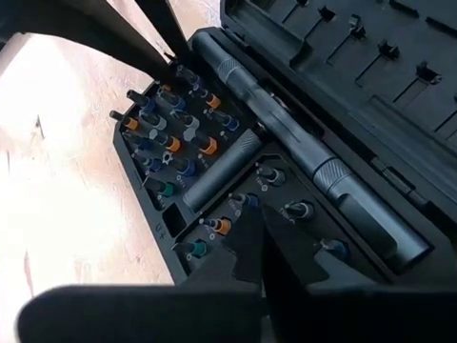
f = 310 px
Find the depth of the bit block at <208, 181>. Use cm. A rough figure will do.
About 14 centimeters from the camera.
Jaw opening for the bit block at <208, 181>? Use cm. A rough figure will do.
Close to 1 centimeter.
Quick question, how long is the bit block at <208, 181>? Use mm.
It measures roughly 46 millimeters.
